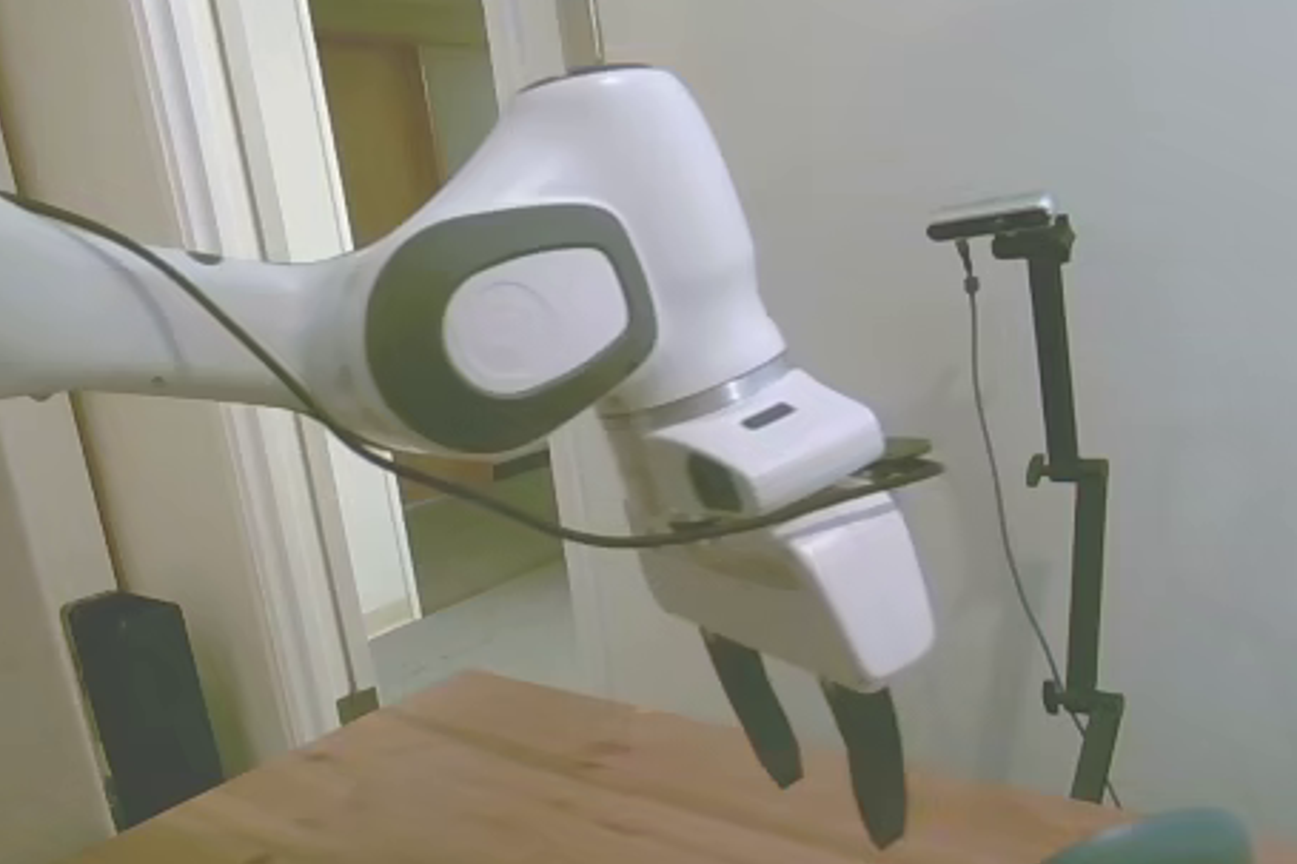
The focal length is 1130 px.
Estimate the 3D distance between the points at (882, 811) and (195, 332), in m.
0.362
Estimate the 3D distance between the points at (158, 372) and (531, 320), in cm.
17.1
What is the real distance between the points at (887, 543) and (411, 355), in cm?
19.0
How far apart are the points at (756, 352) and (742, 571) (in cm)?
9.6
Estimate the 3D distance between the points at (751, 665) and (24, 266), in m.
0.363
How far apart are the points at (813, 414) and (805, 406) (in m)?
0.009
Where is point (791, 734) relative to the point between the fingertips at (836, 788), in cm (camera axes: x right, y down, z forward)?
-1.8, -2.1, 3.4
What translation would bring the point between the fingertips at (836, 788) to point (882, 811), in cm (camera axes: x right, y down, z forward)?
1.2, 0.0, -4.8
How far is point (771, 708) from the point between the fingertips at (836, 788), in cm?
5.3
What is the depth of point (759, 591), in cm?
48.5
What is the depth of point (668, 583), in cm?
57.7
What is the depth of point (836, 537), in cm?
42.3
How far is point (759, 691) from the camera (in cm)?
57.5
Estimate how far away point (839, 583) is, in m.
0.421
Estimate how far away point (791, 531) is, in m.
0.422
